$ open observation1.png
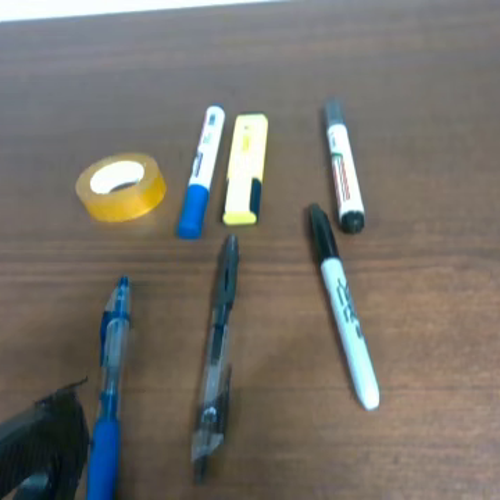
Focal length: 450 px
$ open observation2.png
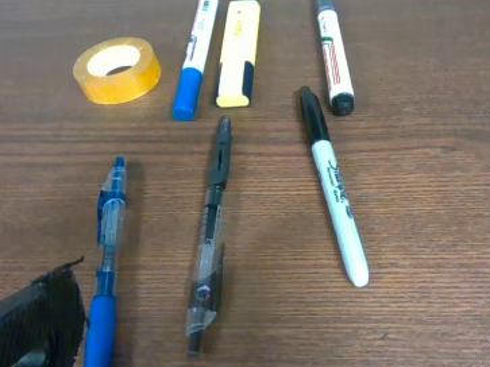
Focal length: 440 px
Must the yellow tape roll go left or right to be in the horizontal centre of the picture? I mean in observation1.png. Right.
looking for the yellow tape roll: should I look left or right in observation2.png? Left.
